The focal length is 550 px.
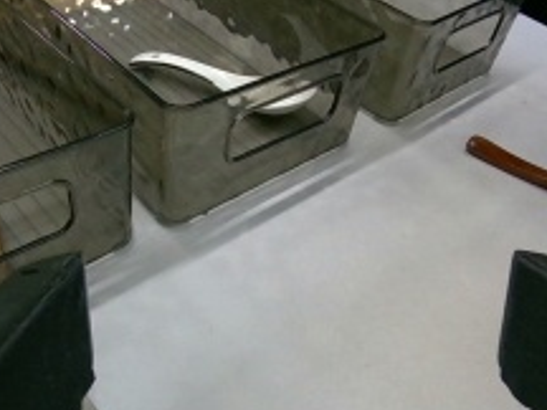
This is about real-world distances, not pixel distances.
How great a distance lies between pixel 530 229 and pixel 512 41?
0.872ft

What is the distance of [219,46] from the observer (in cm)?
43.5

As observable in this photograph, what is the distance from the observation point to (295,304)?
268 millimetres

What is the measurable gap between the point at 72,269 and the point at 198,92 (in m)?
0.31

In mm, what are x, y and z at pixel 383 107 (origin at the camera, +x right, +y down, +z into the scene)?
(77, -68, 394)

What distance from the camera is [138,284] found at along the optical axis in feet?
0.86

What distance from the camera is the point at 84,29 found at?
0.42 meters

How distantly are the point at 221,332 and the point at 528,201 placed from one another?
0.23 meters

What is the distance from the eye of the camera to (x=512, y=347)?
0.305 ft

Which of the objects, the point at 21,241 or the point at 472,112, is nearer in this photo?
the point at 21,241

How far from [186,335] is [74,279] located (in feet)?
0.55

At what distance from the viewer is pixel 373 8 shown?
363mm

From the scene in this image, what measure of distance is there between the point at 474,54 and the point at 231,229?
253 mm

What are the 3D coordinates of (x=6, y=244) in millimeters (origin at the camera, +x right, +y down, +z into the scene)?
(-130, 19, 261)

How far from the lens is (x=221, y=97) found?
0.25 meters

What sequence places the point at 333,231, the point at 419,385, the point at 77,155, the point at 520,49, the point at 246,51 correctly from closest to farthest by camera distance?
the point at 77,155 < the point at 419,385 < the point at 333,231 < the point at 246,51 < the point at 520,49

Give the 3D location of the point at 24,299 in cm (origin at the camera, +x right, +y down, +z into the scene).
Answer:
(-3.5, 1.3, 7.5)

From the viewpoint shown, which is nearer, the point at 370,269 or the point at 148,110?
the point at 148,110

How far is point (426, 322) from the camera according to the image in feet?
0.90

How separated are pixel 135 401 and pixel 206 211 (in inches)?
4.57

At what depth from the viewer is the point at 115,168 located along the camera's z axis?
0.24m

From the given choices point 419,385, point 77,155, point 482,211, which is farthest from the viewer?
point 482,211

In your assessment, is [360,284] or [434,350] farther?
[360,284]
